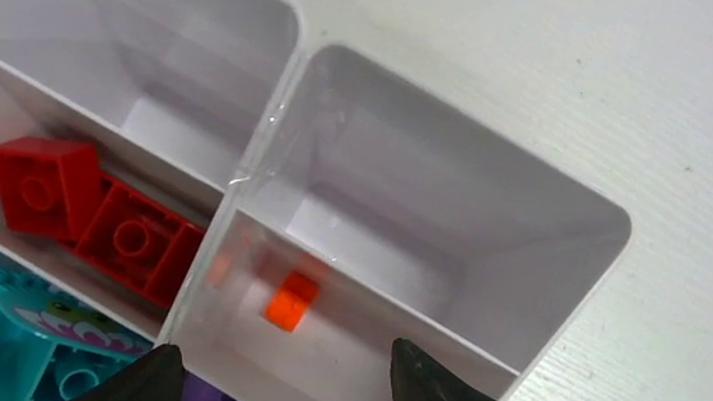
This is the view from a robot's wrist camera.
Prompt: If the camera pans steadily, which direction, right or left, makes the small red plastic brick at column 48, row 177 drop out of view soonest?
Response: Right.

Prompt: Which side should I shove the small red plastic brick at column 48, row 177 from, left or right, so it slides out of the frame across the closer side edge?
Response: Right.

